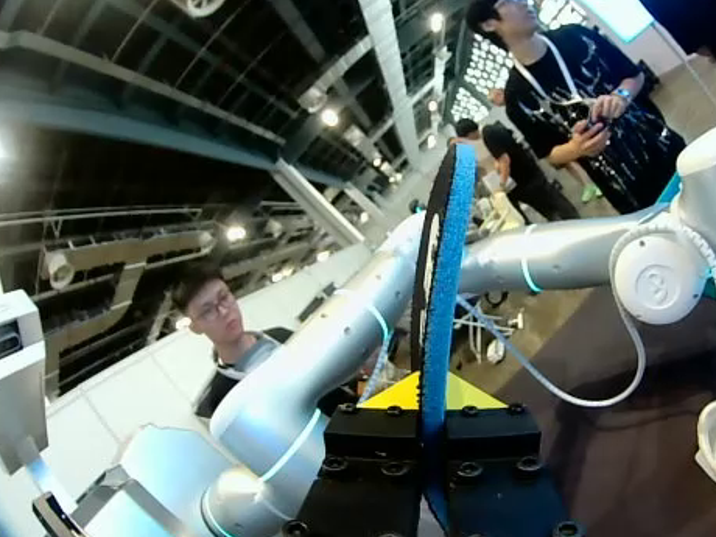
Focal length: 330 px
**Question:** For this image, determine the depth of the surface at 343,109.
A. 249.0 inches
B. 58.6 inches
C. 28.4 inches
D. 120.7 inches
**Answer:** A. 249.0 inches

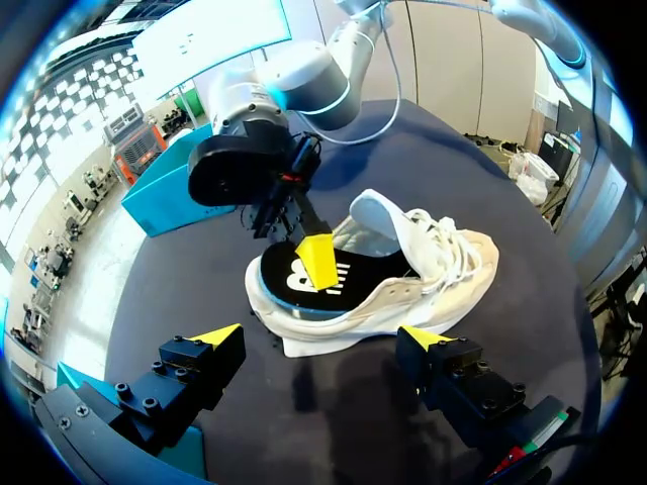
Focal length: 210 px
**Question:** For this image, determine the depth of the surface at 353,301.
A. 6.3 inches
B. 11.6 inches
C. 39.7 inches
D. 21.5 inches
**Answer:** A. 6.3 inches

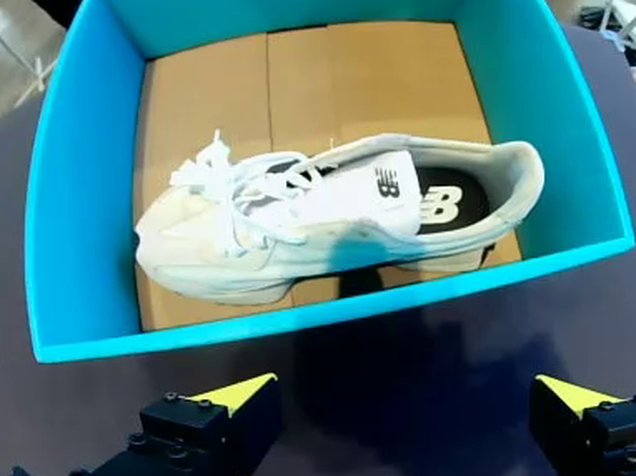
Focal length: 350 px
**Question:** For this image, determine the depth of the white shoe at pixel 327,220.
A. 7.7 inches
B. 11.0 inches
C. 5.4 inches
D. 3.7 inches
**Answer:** A. 7.7 inches

